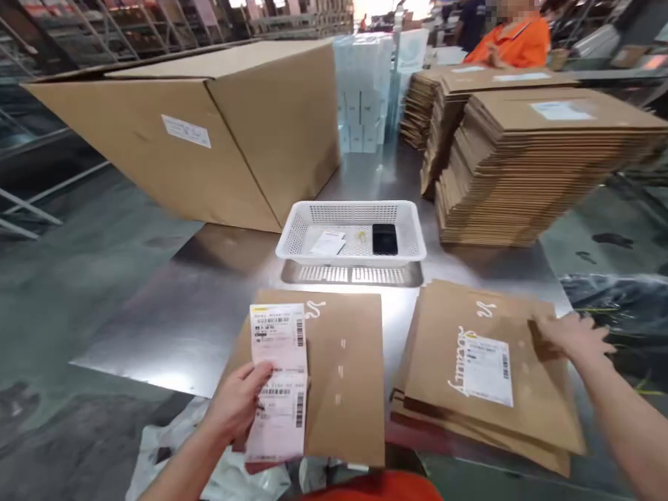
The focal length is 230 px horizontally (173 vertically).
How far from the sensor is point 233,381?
331 mm

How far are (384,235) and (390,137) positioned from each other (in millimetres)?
1143

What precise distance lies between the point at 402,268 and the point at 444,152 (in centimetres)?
50.3

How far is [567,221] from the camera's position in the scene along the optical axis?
1.773 meters

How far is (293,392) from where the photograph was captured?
33.7 cm

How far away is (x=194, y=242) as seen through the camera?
3.036 ft

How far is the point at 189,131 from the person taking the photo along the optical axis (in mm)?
518

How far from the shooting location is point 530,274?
2.152ft

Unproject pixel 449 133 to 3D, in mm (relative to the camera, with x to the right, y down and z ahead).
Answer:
(346, -463, 699)

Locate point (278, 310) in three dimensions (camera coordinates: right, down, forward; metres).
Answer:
(-0.083, 0.121, 0.355)

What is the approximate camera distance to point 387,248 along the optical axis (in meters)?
0.756

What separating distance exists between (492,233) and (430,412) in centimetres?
60.2

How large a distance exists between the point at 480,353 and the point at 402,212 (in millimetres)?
529

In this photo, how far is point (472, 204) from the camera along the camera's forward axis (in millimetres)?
595

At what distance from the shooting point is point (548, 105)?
1.516 feet

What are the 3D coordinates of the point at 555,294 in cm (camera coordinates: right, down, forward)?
(59.6, 15.6, 61.9)
